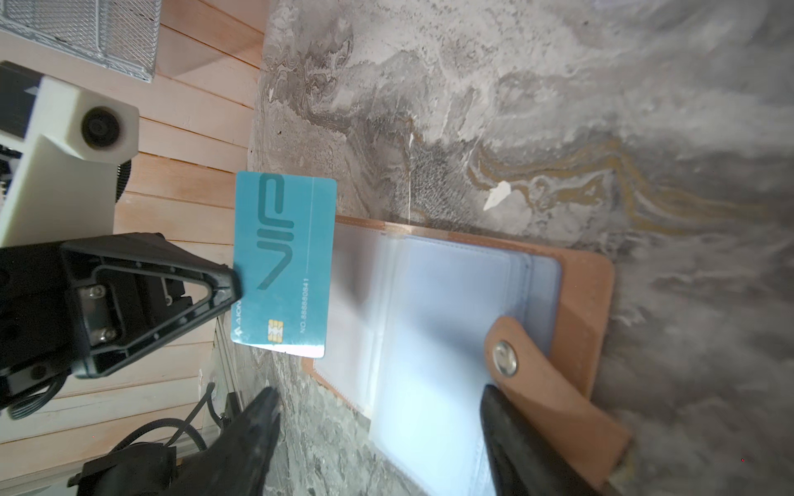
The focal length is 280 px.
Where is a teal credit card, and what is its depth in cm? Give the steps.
Position in the image: (285, 207)
Opposite edges: (274, 350), (287, 175)
Size in the image = sqrt((287 - 274)**2 + (350 - 175)**2) = 175 px
Real size ~ 7.8 cm
Depth = focal length * real size / size in the image = 280 * 7.8 / 175 = 12.5 cm
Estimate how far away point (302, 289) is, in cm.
12.9
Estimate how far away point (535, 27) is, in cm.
10.3
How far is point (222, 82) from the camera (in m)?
0.48
